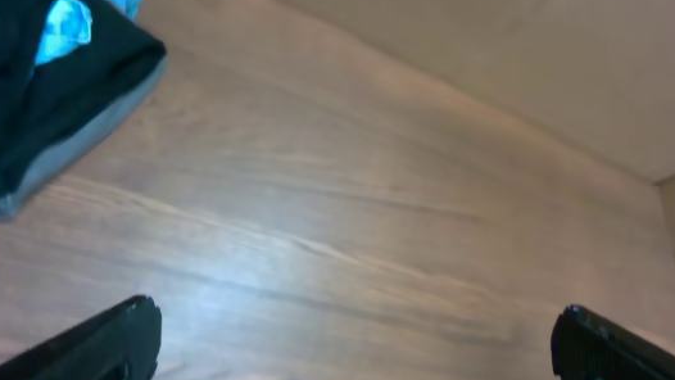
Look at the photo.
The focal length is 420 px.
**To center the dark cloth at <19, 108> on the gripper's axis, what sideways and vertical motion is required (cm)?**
28.5 left / 3.2 down

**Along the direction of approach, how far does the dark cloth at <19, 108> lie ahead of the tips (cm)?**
26.2

